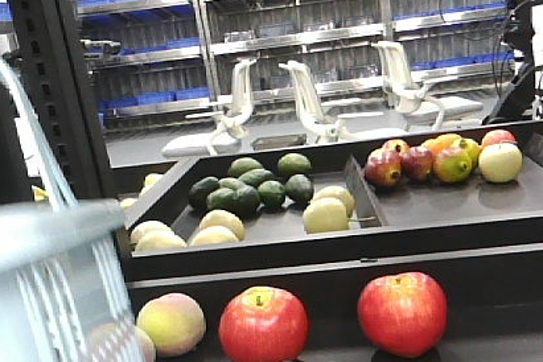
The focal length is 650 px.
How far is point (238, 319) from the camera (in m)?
0.695
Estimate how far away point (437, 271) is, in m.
0.798
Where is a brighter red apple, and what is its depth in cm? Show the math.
Pixel: (400, 305)
Endpoints: (358, 315), (445, 315)
Size in the image = 445 − 358 = 87 px
Actual size ≈ 9.3 cm
Depth = focal length × actual size / size in the image = 650 × 9.3 / 87 = 69.5 cm
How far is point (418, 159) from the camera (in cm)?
137.1
